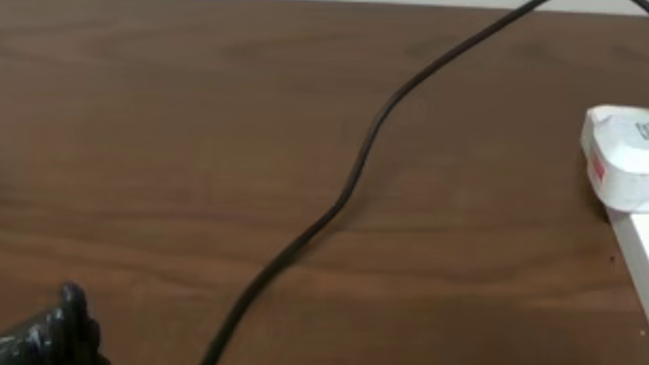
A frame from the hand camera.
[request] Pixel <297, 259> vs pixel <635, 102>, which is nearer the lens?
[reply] pixel <297, 259>
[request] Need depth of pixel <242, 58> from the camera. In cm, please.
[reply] 53.1 cm
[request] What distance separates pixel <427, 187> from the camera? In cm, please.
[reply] 39.4 cm
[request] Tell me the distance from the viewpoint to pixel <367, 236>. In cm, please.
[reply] 36.4 cm
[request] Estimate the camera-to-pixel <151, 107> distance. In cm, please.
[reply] 47.7 cm
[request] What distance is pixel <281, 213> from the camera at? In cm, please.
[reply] 38.2 cm
